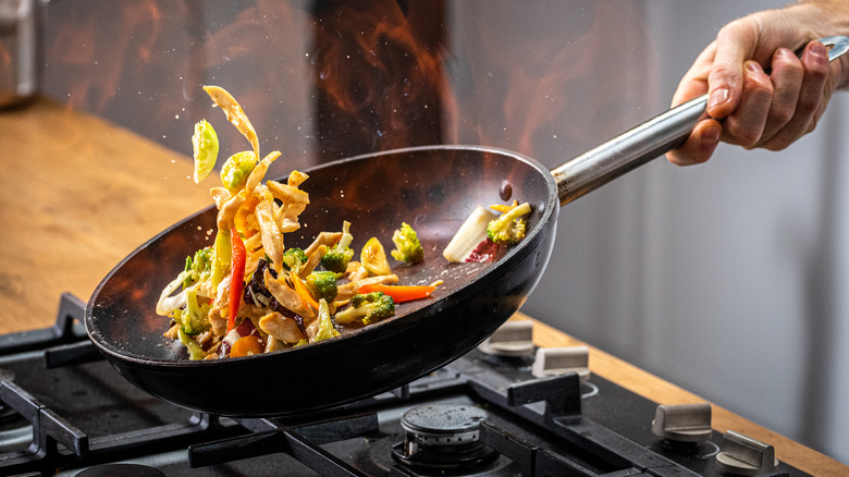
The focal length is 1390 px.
Is the burner cap at (443, 437) or is the pan rim at (376, 327) the farther one from the camera?
the burner cap
How wide does the hand have to open to take the green vegetable slice at (204, 149)?
approximately 1.4 centimetres
Find the depth of the broccoli floret at (367, 308).
approximately 86.2 centimetres
Kindly provide the distance between the green vegetable slice at (204, 149) and the burner cap at (443, 437).
approximately 24.1 centimetres
How long is the green vegetable slice at (204, 149), as best you can tell?
approximately 3.9 centimetres
Which object, the broccoli floret at (367, 308) or the burner cap at (443, 437), has the longer longest side?
the burner cap
Let me know the length of the pan rim at (376, 327).
approximately 28.0 centimetres
